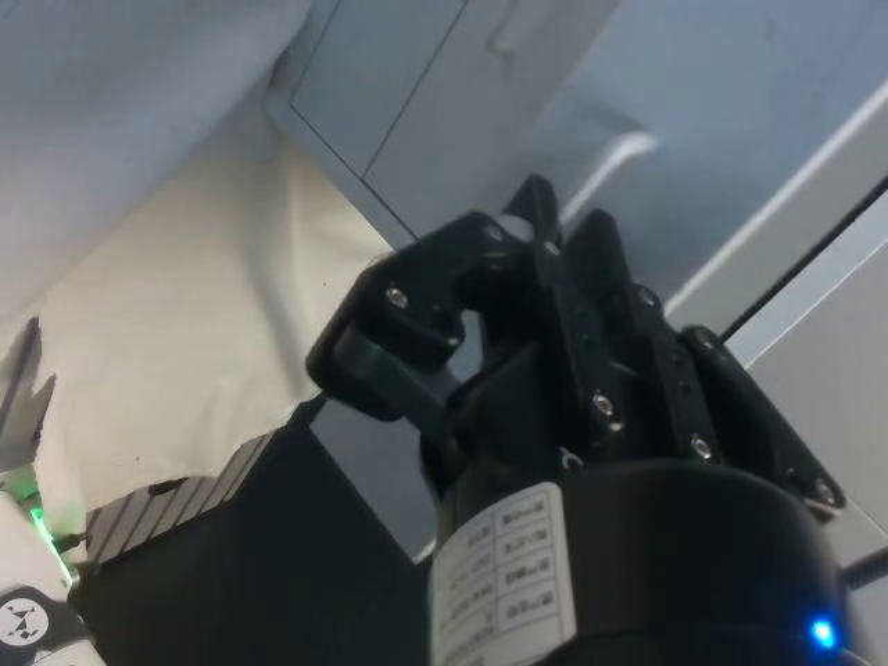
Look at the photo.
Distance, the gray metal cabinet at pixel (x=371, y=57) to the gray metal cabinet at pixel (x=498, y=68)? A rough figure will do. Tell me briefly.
Roughly 0.09m.
